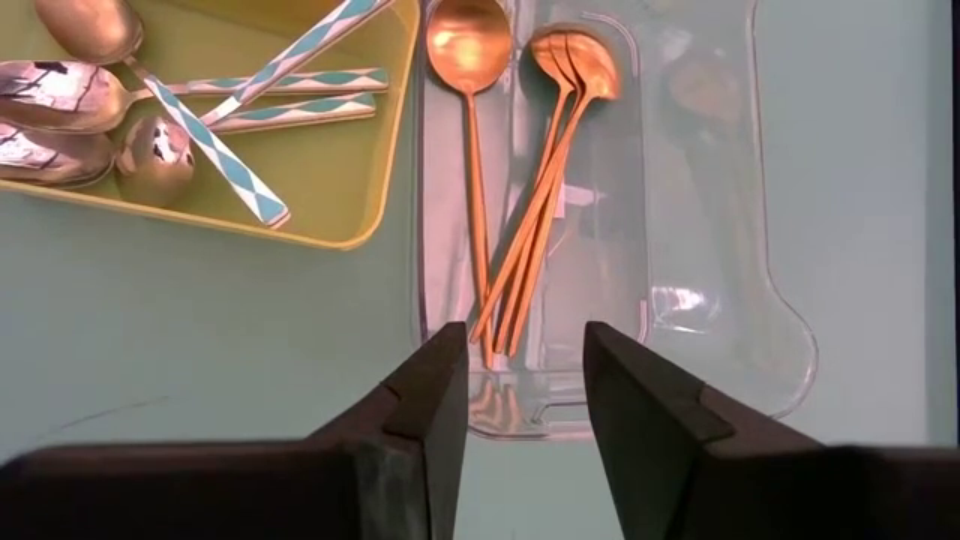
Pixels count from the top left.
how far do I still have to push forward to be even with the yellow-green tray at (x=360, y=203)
Approx. 16 cm
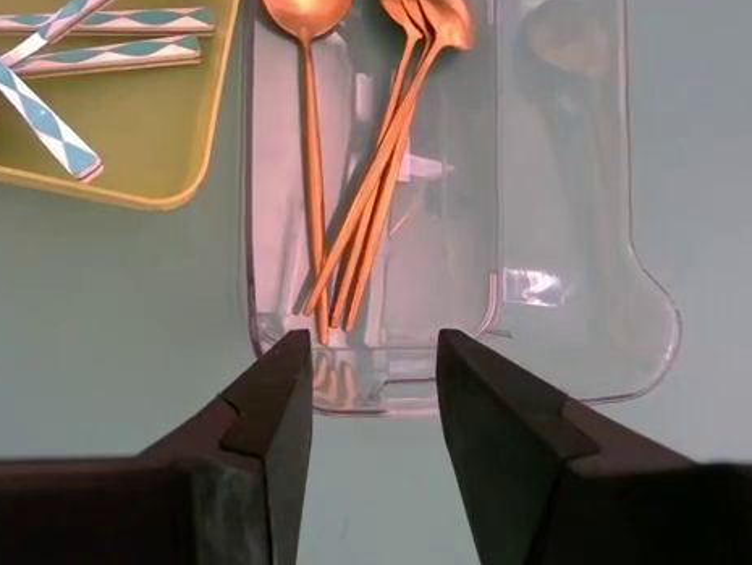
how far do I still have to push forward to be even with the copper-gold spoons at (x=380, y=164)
Approx. 18 cm
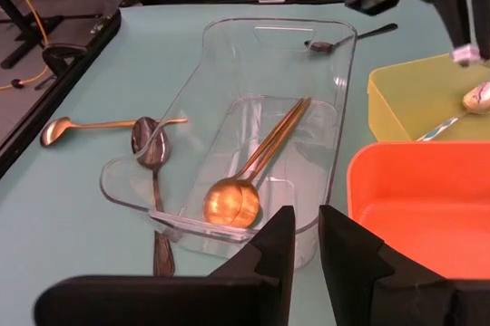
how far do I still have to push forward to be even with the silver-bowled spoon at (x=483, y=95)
Approx. 25 cm
